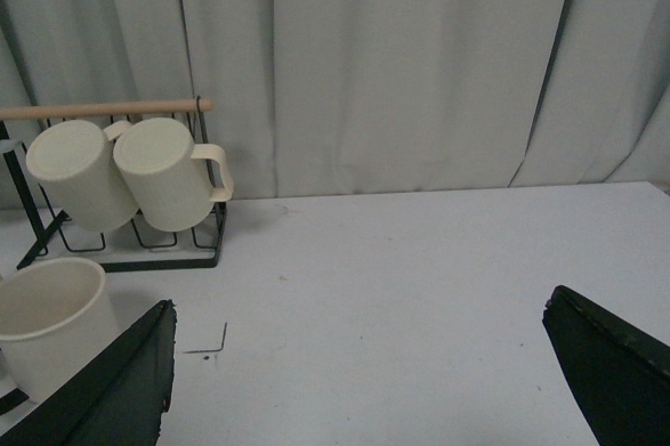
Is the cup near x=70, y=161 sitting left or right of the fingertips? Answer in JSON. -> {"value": "left"}
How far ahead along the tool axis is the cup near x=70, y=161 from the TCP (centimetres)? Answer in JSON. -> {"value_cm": 31}
